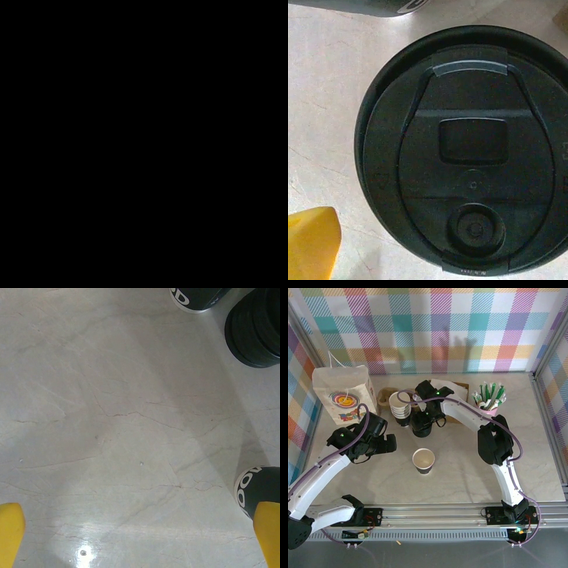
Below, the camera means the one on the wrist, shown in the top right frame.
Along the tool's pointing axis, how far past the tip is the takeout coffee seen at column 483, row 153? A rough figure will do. Around 0.01 m to go.
